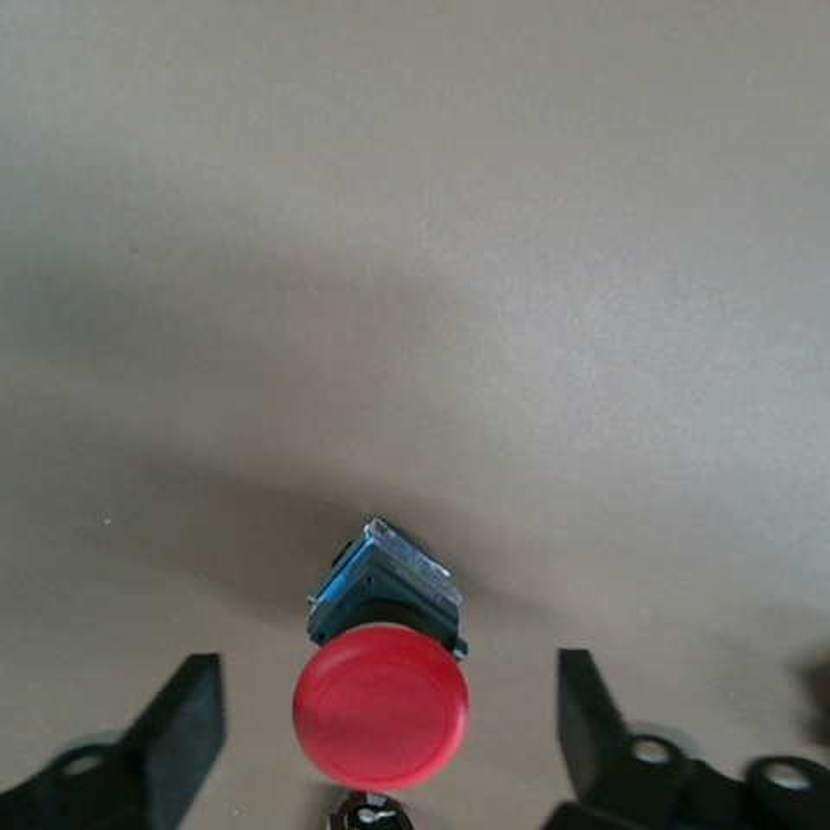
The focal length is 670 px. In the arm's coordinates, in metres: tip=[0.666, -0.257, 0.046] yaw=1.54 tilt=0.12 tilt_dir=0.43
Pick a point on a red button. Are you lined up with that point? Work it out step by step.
Red button: pixel (381, 706)
Going straight down, the gripper lands at: (392, 675)
Offset right in the picture ≈ -0.002 m
Offset up in the picture ≈ 0.008 m (measured parallel to the ground, though from here the point appears below the landing spot)
Picture right, in the arm's axes = (cos(yaw), sin(yaw)) = (cos(1.54), sin(1.54)) = (0.031, 1.000)
Picture up, in the arm's axes = (-sin(yaw), cos(yaw)) = (-1.000, 0.031)
Move = offset right × picture right + offset up × picture up = -0.002 × (0.031, 1.000) + 0.008 × (-1.000, 0.031) = (-0.008, -0.002) m
Target = tip + move = (0.666, -0.257) + (-0.008, -0.002) = (0.658, -0.259) m
Distance to move = √((-0.008)² + (-0.002)²) = 0.008 m
Lined up (within 0.02 m)? 0.008 < 0.02, so yes
